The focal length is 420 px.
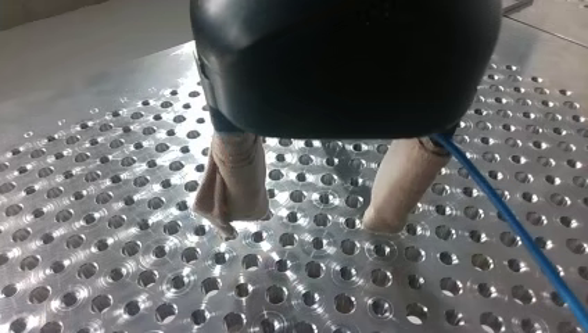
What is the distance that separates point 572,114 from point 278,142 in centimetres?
17.8

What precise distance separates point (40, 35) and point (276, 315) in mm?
341

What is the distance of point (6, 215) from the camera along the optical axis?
0.212 metres

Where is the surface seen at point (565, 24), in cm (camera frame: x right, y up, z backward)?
(21.6, 12.6, -34.1)

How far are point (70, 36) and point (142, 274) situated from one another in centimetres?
27.0

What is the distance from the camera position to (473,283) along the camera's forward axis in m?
0.175

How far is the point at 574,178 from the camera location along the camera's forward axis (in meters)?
0.217

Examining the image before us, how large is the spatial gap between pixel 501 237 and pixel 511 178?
0.042 metres

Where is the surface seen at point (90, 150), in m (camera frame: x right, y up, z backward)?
(-0.121, 0.017, -0.247)

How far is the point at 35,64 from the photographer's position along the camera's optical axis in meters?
0.326

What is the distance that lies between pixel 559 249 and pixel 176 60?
27.5 cm

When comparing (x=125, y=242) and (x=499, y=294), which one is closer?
(x=499, y=294)

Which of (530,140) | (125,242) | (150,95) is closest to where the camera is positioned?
(125,242)

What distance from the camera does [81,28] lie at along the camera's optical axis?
1.216ft

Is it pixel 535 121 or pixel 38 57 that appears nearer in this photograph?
pixel 535 121

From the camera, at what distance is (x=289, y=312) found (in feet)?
0.553

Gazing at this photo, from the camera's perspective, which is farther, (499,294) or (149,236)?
(149,236)

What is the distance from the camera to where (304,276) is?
0.180m

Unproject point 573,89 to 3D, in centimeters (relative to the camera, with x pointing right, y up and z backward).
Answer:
(17.8, 5.8, -27.4)

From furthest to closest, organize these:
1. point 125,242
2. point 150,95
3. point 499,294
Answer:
point 150,95 > point 125,242 > point 499,294

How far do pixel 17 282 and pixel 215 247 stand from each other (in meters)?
0.086

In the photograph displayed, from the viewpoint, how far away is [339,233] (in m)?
0.196

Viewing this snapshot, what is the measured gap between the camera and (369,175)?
0.224 m
